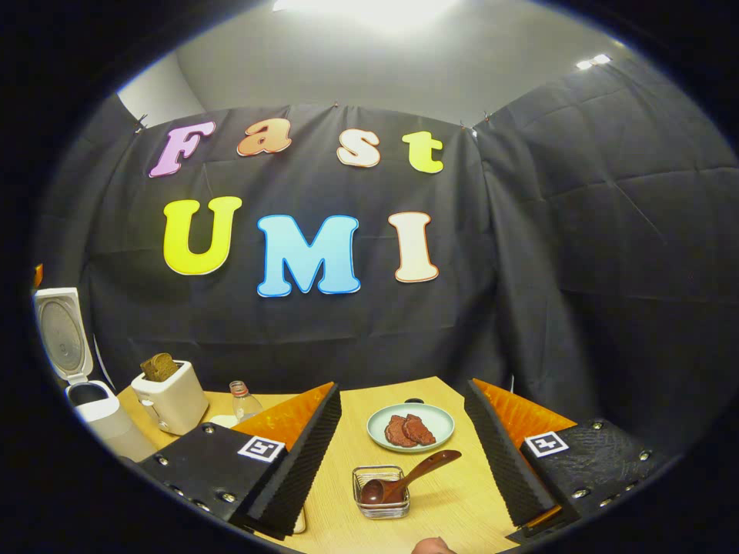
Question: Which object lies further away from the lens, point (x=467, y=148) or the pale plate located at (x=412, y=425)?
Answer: point (x=467, y=148)

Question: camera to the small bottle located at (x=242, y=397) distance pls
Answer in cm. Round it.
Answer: 33

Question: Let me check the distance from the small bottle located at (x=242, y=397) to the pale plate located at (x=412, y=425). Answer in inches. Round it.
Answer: 14

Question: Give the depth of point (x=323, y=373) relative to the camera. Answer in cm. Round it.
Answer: 77

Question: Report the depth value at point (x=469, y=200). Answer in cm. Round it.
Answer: 95

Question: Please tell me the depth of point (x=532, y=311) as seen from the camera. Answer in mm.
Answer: 698

